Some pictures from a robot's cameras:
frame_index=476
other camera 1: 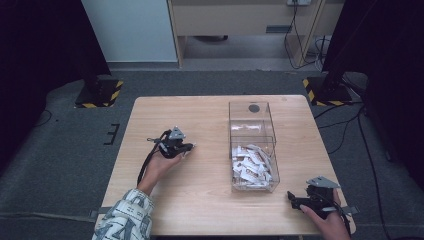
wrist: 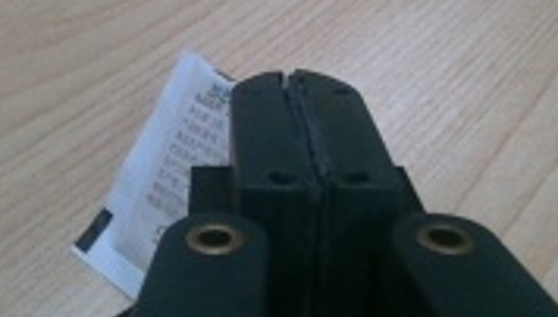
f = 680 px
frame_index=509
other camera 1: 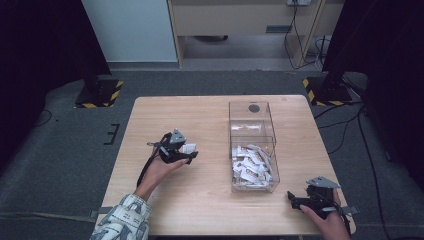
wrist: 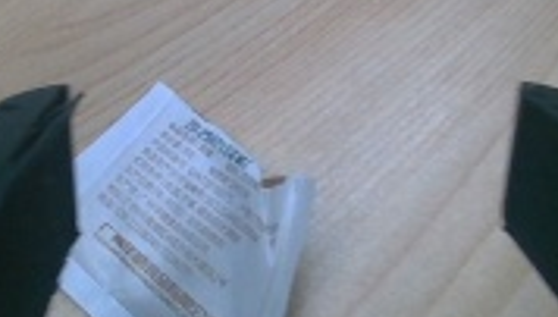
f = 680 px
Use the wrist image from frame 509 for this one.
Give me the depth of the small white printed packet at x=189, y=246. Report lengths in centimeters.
The camera is 14.9 cm from the small white printed packet at x=189, y=246.

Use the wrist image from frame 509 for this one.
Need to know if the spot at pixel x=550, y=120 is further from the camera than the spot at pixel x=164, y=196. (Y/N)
N

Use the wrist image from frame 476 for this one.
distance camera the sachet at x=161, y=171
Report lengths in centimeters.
13.6 cm, roughly.

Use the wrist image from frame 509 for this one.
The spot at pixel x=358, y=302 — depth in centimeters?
The spot at pixel x=358, y=302 sits about 14.5 cm away.

